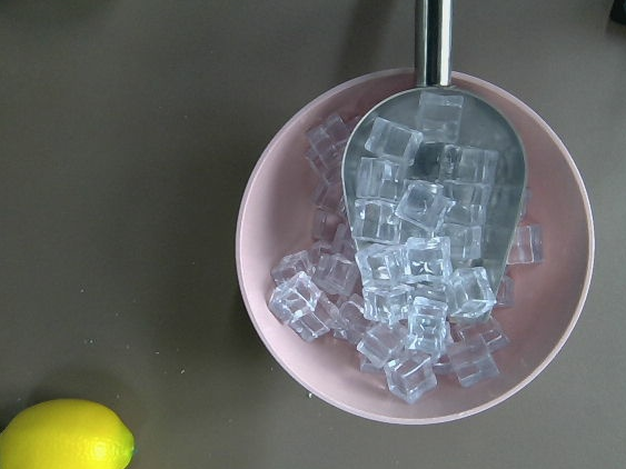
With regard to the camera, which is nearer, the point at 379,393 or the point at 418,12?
the point at 418,12

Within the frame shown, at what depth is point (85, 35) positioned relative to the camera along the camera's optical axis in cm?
38.4

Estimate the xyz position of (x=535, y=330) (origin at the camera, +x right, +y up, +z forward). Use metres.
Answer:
(0.134, -0.058, 0.309)

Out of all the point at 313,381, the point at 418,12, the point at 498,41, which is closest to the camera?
the point at 418,12

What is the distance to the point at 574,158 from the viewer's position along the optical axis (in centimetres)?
37.5

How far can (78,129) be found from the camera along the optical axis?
0.387 metres

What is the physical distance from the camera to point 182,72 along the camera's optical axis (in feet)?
1.254

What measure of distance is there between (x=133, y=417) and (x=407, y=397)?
8.60 inches

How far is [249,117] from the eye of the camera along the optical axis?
0.382 metres

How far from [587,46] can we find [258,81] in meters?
0.241

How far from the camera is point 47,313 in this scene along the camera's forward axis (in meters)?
0.395

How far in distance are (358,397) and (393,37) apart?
0.253 m

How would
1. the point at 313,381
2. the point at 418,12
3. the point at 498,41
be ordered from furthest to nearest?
the point at 498,41 > the point at 313,381 > the point at 418,12

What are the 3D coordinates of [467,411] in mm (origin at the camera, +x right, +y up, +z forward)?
(88, -100, 289)

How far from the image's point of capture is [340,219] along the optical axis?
350 millimetres

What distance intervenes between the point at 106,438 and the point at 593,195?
1.276 feet

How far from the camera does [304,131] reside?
0.308m

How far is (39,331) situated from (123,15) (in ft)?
0.810

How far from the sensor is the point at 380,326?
0.307 m

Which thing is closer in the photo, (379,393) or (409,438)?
(379,393)

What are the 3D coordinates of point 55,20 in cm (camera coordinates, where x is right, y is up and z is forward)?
(-19.1, 15.9, 38.4)

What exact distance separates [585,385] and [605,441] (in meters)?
0.047

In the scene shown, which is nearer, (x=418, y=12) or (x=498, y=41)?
(x=418, y=12)
